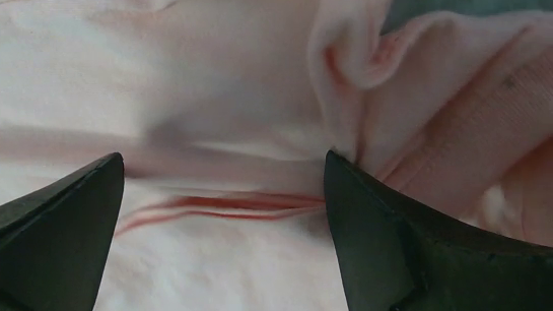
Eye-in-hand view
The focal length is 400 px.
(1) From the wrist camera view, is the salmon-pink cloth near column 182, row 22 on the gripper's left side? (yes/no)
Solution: yes
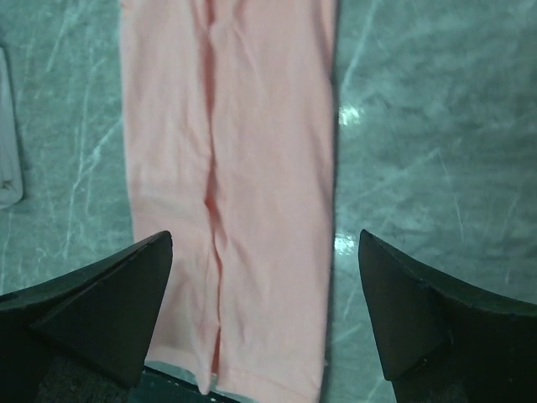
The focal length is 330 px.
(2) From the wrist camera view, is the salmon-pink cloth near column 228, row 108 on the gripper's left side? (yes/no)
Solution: yes
